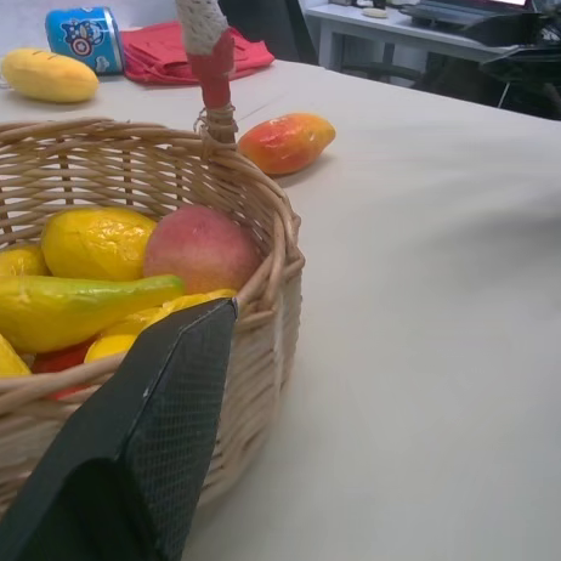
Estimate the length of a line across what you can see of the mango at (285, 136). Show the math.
Real size ≈ 5.1 cm
Edge pixels: (279, 118), (296, 170)
Size in the image = sqrt((296 - 279)^2 + (170 - 118)^2) = 55 px
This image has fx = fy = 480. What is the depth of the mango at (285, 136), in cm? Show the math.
Distance from the camera = focal length * real size / size in the image = 480 * 5.1 / 55 = 44.5 cm
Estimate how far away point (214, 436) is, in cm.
8.7
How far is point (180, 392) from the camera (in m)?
0.07
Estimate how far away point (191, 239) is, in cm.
24.5
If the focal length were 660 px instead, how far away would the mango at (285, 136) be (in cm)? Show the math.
Distance from the camera = focal length * real size / size in the image = 660 * 5.1 / 55 = 61.2 cm
